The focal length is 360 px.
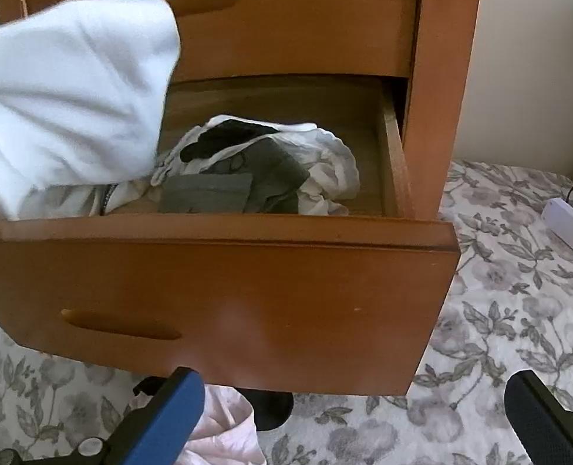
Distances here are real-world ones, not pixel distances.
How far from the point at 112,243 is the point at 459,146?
2.275 feet

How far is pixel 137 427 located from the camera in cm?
7.8

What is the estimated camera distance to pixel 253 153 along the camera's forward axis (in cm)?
26.8

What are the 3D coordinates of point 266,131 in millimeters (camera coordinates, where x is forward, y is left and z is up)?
(274, 17, 78)

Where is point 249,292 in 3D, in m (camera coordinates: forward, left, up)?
(0.166, 0.017, -0.028)

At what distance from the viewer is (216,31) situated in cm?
27.0

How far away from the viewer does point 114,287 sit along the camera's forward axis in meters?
0.18

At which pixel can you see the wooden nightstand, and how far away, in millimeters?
(451, 45), 237 millimeters

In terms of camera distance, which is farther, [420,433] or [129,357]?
[420,433]

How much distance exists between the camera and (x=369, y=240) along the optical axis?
137mm

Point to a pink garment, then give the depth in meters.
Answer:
[222, 450], 0.256 meters

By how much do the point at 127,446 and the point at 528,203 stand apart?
2.235 ft

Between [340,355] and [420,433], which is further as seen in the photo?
[420,433]

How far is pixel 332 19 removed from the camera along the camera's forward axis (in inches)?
9.83

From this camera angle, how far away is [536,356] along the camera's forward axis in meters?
0.34

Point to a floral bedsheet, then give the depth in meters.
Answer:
[492, 379], 0.330 meters

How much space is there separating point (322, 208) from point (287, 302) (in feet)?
0.39

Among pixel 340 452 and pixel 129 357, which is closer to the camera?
pixel 129 357

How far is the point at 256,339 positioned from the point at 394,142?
175 mm

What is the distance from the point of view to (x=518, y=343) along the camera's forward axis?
355 mm
